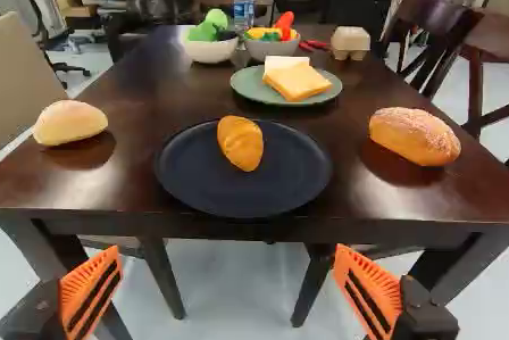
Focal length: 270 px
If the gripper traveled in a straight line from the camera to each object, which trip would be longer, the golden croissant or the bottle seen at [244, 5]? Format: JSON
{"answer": "the bottle"}
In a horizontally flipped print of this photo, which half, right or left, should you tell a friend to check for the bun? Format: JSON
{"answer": "right"}
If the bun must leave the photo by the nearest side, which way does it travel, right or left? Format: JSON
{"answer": "left"}
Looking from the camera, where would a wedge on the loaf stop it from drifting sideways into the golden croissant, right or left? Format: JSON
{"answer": "left"}
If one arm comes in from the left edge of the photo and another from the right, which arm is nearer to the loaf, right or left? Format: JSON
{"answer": "right"}
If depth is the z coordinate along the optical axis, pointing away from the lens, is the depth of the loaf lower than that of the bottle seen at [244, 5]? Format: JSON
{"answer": "yes"}
